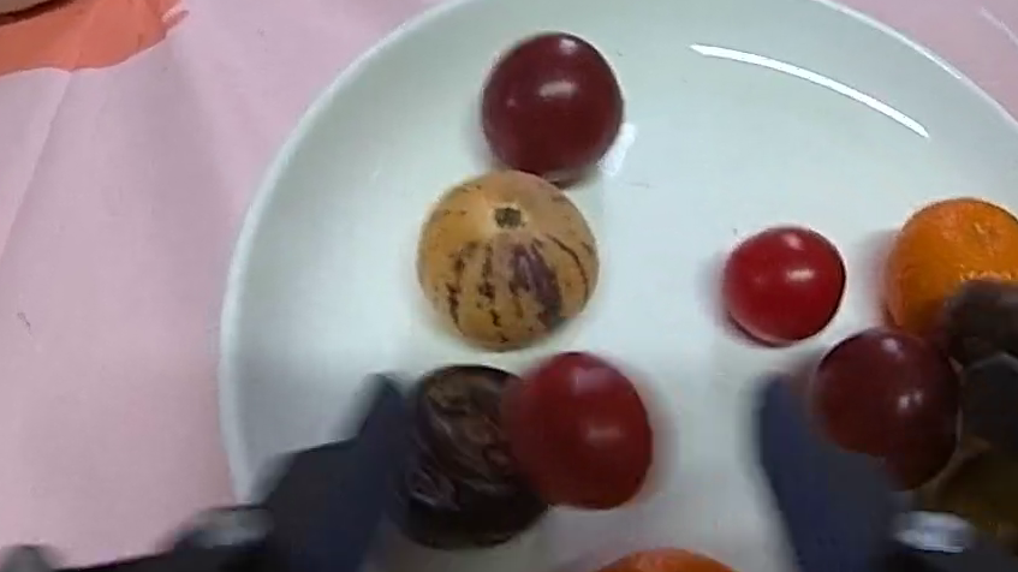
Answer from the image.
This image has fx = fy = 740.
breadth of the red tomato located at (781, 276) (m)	0.031
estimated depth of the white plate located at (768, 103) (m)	0.241
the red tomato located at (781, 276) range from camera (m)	0.178
